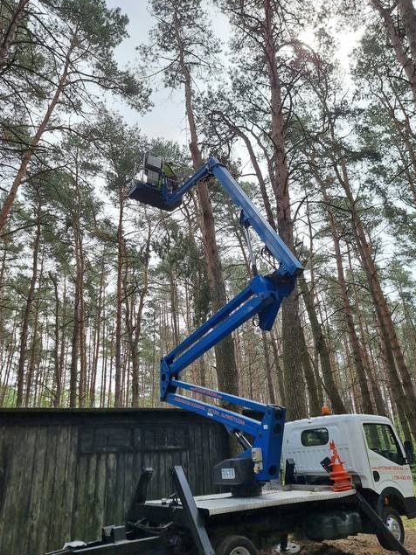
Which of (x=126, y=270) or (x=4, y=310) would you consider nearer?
(x=126, y=270)

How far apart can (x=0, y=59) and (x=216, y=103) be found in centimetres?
707

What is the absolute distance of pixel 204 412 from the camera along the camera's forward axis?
561 cm

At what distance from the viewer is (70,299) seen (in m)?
23.9

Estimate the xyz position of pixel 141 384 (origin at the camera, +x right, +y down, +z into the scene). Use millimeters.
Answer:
(-6986, 11157, 39553)

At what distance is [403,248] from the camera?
2109 centimetres

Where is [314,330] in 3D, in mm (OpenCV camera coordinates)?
(3910, 1973, 14038)

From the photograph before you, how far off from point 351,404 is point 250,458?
32.3 m

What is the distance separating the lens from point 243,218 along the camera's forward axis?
20.3 feet

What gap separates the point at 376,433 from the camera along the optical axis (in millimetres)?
6795

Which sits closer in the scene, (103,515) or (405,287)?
(103,515)

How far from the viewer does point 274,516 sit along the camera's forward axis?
194 inches

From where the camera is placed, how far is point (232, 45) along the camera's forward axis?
11.8 metres

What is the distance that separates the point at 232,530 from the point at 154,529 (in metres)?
0.92

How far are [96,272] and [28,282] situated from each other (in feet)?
11.5

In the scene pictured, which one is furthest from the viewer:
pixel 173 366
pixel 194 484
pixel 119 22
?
pixel 119 22

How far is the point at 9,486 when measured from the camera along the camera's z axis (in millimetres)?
5883

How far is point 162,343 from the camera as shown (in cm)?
3274

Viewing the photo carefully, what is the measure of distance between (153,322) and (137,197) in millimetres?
21517

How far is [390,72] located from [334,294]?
12008 mm

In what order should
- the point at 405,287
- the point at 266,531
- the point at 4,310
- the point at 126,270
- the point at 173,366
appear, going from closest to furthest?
the point at 266,531 → the point at 173,366 → the point at 126,270 → the point at 4,310 → the point at 405,287

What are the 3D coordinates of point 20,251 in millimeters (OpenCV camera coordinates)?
(-8046, -1113, 16458)

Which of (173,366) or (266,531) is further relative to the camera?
(173,366)
